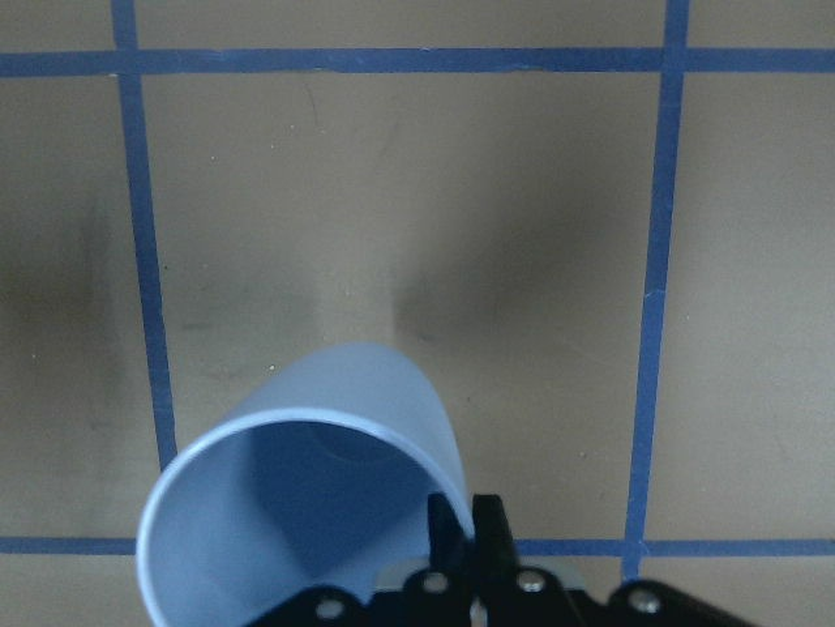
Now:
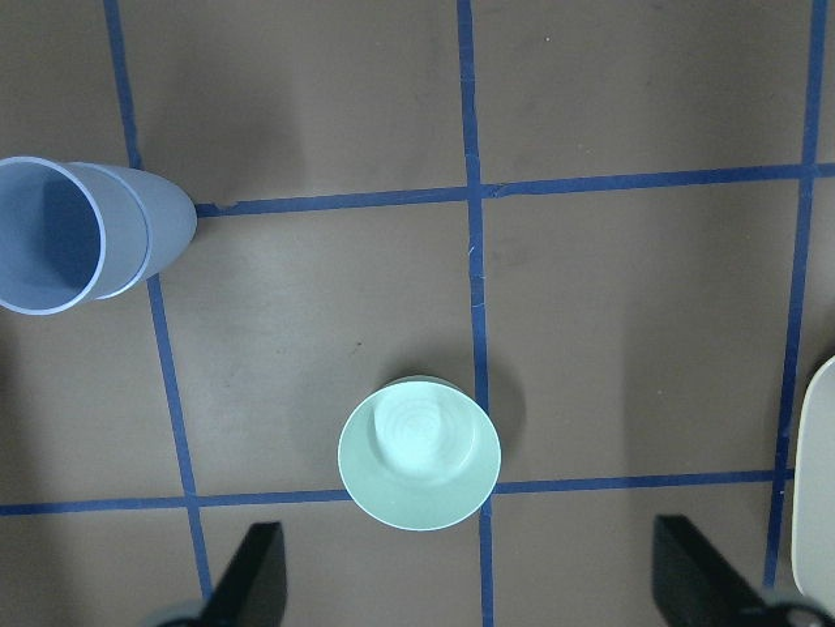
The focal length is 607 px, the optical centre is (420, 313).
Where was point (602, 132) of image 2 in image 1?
hidden
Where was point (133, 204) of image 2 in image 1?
out of view
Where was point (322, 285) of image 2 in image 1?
out of view
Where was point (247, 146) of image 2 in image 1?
out of view
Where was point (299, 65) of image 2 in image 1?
out of view
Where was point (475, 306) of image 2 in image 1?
out of view
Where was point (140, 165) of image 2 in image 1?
out of view
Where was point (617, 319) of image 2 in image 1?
out of view
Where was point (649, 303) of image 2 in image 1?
out of view
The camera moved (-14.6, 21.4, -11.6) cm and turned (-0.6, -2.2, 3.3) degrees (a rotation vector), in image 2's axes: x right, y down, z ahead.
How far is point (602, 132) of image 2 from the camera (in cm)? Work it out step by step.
Match in image 1: hidden, so can't triangulate
Estimated depth: about 42.7 cm
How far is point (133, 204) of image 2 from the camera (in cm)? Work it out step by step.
Match in image 1: out of view, so can't triangulate
Estimated depth: about 34.2 cm
